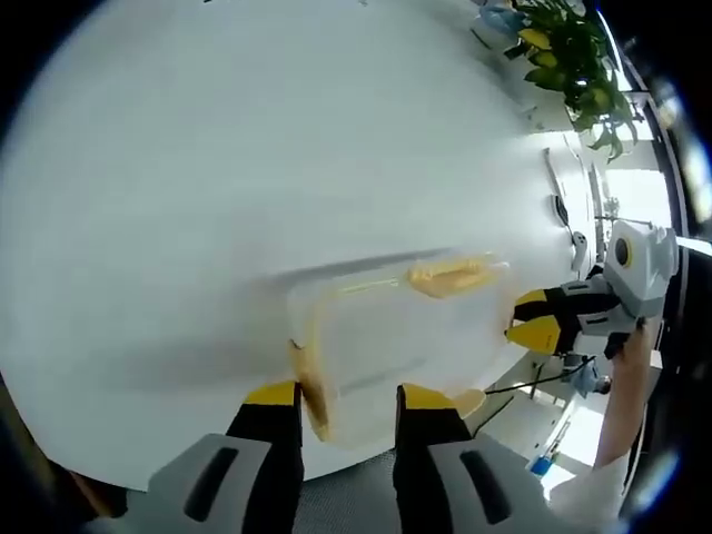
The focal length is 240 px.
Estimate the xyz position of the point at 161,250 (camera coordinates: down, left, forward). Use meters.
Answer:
(-0.016, 0.133, 0.122)

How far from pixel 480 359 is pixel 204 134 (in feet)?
1.273

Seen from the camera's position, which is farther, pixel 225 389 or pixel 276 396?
pixel 225 389

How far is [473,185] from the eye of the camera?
23.5cm

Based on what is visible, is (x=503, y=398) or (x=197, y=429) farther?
(x=503, y=398)

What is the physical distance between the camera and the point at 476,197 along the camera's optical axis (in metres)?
0.238

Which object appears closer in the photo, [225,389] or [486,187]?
[225,389]

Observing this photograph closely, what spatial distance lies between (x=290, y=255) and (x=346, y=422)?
6.44 inches

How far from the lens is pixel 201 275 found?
0.137 metres

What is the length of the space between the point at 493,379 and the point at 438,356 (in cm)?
16.8

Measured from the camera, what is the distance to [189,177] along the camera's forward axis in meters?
0.125

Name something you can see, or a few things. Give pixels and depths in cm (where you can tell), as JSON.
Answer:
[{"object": "clear container", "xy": [395, 339]}, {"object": "leafy plant", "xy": [573, 56]}, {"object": "yellow latch", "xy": [309, 384], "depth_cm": 11.1}]

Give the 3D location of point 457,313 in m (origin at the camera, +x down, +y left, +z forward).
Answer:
(0.042, -0.115, 0.239)

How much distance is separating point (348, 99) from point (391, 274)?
161 mm

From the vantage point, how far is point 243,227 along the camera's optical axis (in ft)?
0.480

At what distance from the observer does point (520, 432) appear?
1.472 m

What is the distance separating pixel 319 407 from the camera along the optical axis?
109 mm

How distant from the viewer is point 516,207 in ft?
0.932
